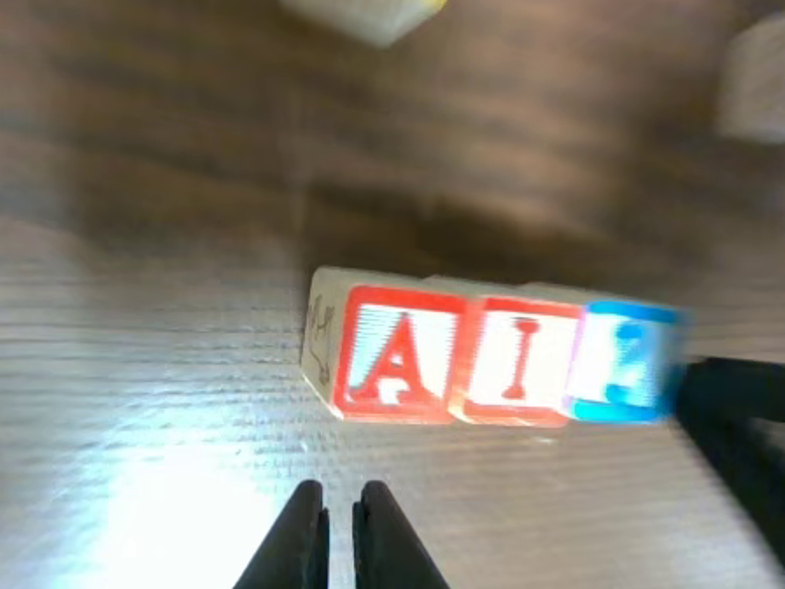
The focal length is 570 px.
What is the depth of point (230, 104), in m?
0.133
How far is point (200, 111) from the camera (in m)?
0.131
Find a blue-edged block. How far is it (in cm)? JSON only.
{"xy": [626, 363], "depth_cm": 14.1}
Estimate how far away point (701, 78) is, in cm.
16.9
